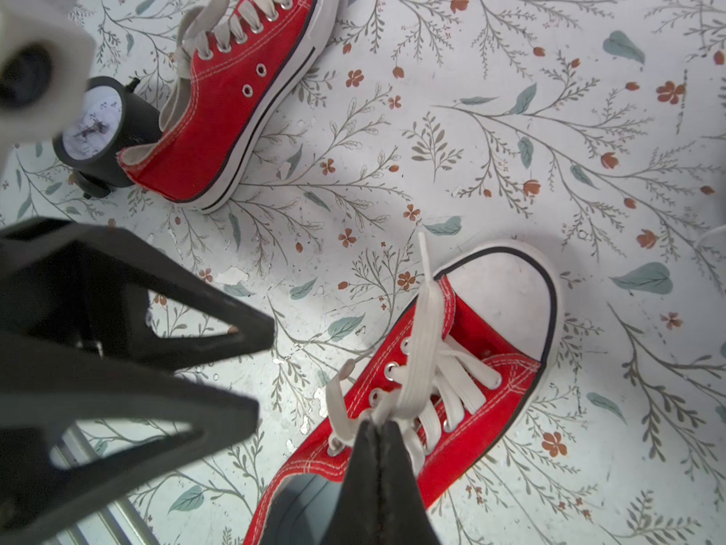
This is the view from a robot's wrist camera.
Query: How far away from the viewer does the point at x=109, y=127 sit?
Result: ~0.283 metres
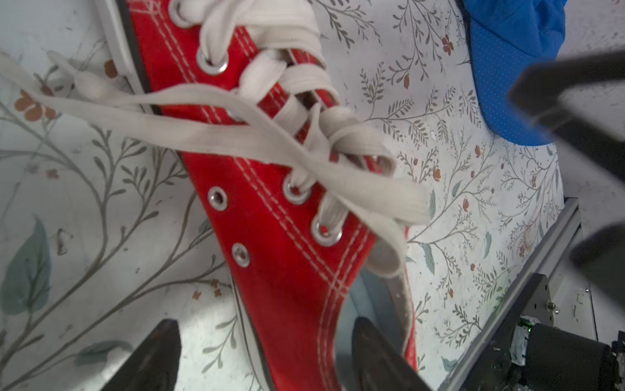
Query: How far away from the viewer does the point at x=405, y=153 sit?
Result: ~0.232 metres
